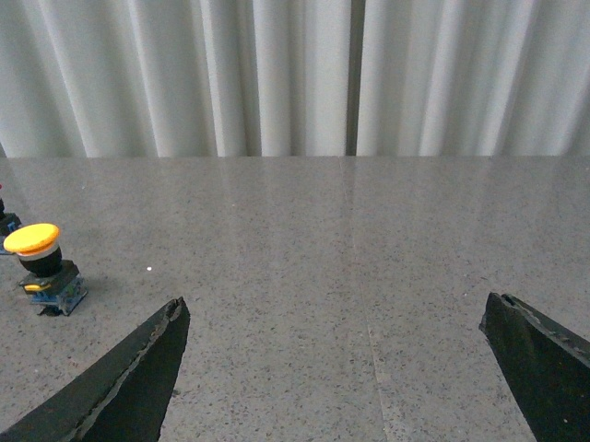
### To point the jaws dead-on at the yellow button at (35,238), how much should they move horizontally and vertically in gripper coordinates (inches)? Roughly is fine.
9 inches to the left; 3 inches down

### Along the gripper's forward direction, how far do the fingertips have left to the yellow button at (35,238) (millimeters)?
About 170 millimeters

